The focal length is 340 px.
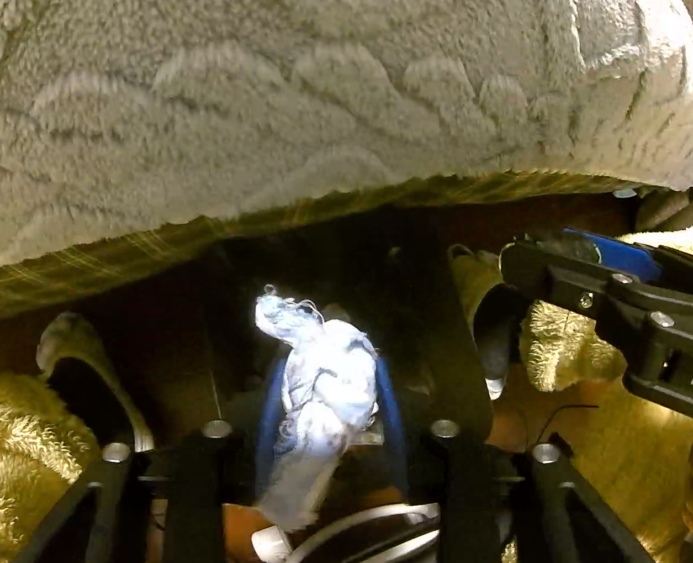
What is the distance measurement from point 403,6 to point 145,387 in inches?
16.95

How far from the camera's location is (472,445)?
6.8 cm

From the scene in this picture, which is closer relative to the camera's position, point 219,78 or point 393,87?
point 219,78

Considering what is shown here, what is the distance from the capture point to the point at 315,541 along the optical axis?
1.008 feet

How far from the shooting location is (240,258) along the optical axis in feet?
0.705

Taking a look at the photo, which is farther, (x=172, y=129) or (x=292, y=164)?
(x=292, y=164)

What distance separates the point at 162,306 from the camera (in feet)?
1.234

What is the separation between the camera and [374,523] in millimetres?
325

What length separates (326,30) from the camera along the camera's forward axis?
6.3 cm

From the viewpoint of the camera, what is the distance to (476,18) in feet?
0.221

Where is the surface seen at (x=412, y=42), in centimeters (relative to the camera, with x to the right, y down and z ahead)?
(1.8, -6.3, 7.3)

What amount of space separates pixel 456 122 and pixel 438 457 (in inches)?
4.22

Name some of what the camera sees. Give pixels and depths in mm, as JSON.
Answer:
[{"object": "blue-white rag wad", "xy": [324, 388], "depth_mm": 94}]

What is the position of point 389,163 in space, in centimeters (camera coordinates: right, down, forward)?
(1.6, -4.4, 12.1)

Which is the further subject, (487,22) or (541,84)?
(541,84)

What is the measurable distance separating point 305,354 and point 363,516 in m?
0.345

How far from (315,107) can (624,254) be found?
0.147 m

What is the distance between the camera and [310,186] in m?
0.118
